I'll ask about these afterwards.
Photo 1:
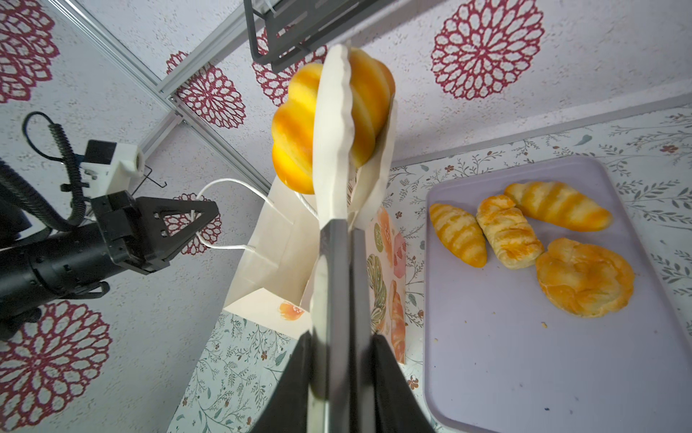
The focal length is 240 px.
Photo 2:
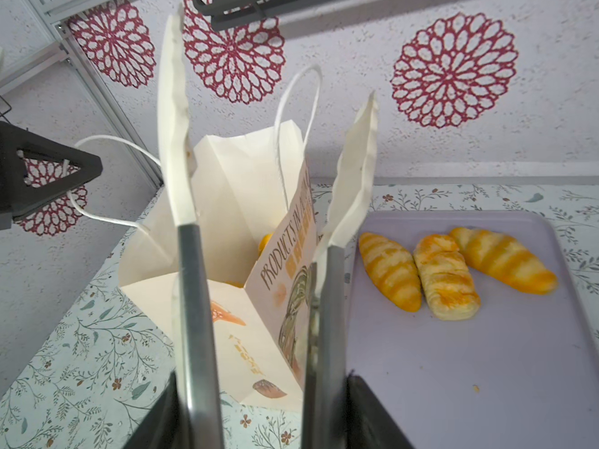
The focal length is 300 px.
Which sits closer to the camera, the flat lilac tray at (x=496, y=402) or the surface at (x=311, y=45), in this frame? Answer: The flat lilac tray at (x=496, y=402).
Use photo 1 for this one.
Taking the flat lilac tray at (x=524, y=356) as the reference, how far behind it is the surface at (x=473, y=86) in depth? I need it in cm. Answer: 16.2 centimetres.
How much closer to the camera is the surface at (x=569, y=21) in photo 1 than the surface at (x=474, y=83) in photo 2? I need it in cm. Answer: 13.3 centimetres.
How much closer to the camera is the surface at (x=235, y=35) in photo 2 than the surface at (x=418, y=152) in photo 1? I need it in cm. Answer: 8.8 centimetres.
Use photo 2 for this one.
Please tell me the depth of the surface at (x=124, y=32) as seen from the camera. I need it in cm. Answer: 58.1 centimetres.
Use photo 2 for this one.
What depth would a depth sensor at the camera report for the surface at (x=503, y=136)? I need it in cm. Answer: 54.7 centimetres.
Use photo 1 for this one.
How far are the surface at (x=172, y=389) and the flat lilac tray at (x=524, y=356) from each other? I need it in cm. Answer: 80.7 centimetres.
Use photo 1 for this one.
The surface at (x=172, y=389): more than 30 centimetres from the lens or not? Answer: Yes.
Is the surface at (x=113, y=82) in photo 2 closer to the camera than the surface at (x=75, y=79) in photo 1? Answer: No.
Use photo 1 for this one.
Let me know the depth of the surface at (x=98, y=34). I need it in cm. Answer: 55.9 centimetres.
